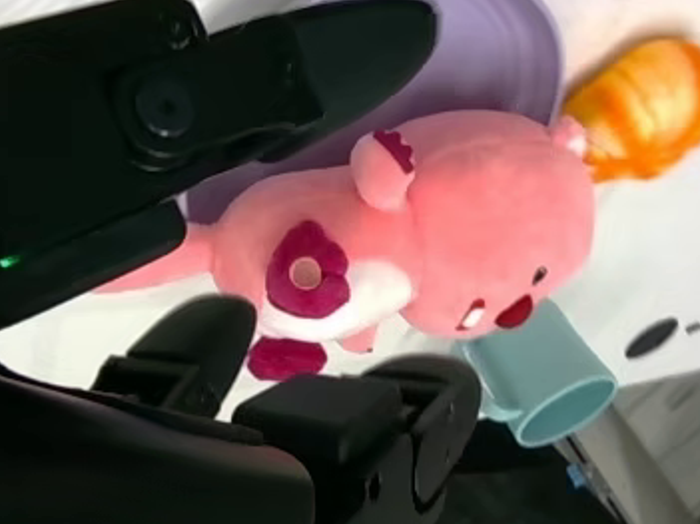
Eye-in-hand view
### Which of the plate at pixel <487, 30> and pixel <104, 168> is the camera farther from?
plate at pixel <487, 30>

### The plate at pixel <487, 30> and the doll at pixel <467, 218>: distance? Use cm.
9.8

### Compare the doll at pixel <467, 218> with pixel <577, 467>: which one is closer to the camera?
doll at pixel <467, 218>

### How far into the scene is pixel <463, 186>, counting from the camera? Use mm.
336

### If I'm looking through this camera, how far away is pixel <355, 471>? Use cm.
10.9

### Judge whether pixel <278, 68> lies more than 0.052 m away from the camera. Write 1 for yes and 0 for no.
1

